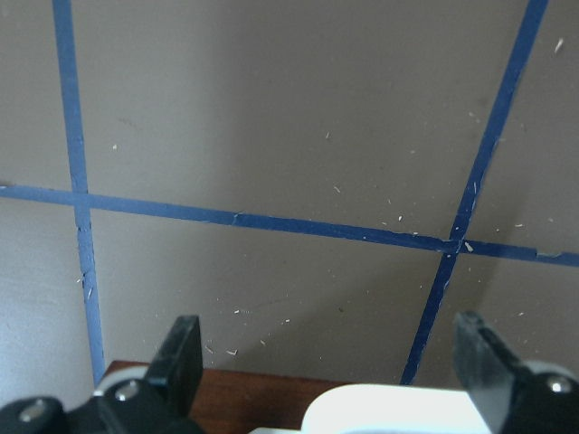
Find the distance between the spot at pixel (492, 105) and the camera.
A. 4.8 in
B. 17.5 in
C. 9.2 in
C
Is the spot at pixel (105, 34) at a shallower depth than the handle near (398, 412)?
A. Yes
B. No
B
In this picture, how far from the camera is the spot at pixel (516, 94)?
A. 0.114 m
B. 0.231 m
B
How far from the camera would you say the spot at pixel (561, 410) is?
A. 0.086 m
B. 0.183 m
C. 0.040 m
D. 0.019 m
A
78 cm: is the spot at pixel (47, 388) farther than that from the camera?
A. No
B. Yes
A
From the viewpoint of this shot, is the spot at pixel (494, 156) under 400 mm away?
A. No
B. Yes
B
